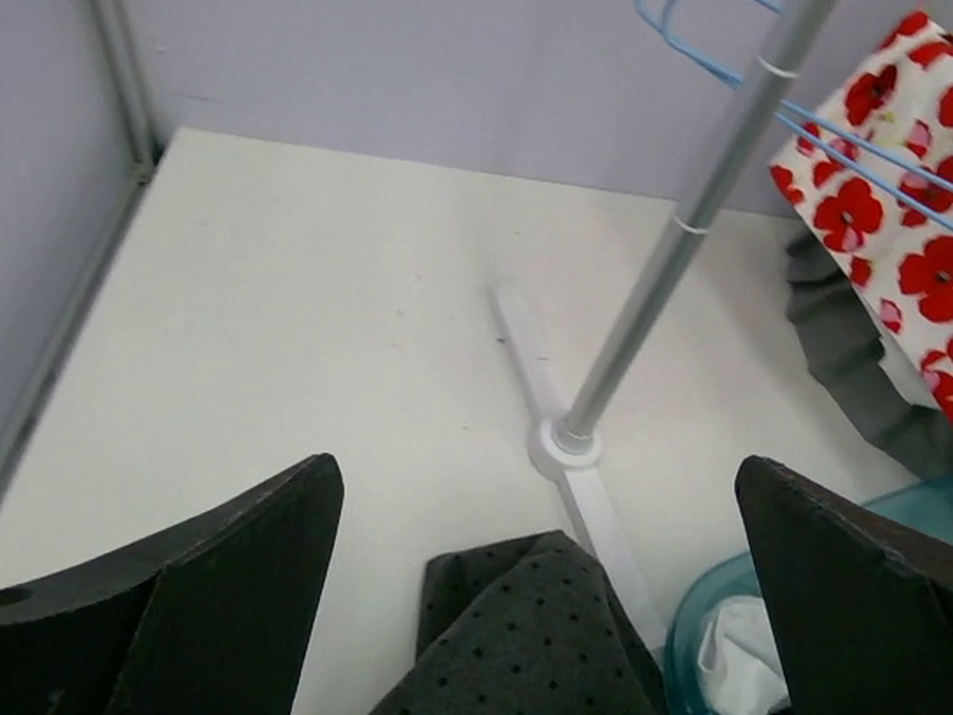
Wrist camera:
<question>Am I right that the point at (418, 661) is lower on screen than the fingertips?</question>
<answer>yes</answer>
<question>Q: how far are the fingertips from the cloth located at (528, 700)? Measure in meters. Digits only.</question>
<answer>0.244</answer>
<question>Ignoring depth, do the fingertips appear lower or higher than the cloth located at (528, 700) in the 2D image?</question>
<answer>higher</answer>
